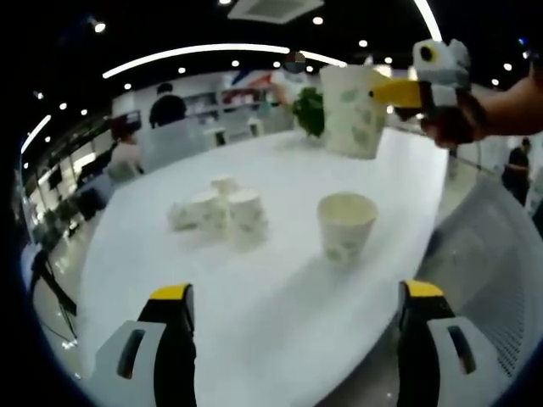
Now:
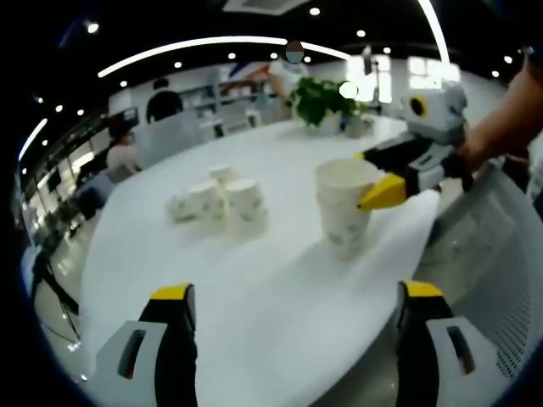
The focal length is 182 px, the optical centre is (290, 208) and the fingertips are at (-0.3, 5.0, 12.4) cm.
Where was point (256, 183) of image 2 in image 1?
[257, 196]
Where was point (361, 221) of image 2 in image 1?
[358, 238]
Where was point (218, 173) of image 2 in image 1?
[219, 183]
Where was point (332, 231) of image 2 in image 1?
[330, 247]
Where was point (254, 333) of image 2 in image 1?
[253, 340]
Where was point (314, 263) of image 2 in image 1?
[313, 276]
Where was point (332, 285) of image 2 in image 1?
[330, 297]
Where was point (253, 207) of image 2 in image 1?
[254, 218]
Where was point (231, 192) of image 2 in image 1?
[232, 203]
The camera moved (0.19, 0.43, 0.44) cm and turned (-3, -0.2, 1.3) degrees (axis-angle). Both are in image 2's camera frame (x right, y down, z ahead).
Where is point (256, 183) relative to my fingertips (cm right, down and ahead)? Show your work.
In image 1: (257, 196)
Lens distortion: small
With the camera's turn undone = (257, 196) rotated by (3, 0.2, -1.3) degrees = (257, 187)
Disparity in y = 187 - 183 = 4 px, too small to triangulate
Estimated depth: about 25.2 cm
Right of the camera: about -4.9 cm
Down from the camera: about -3.5 cm
From the fingertips = (right, down, depth) - fingertips = (-4.9, -3.5, 25.2) - (-0.3, 5.0, 12.4) = (-4.6, -8.5, 12.8) cm
If I closed now, would that point be between the fingertips? no
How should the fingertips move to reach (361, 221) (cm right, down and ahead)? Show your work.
In image 1: (358, 238)
Lens distortion: small
With the camera's turn undone = (358, 238) rotated by (3, 0.2, -1.3) degrees = (359, 227)
Disparity in y = 227 - 221 = 6 px, too small to triangulate
Estimated depth: about 18.6 cm
Right of the camera: about 7.6 cm
Down from the camera: about 1.4 cm
From the fingertips = (right, down, depth) - fingertips = (7.6, 1.4, 18.6) - (-0.3, 5.0, 12.4) = (7.9, -3.6, 6.2) cm
If I closed now, would that point be between the fingertips? no
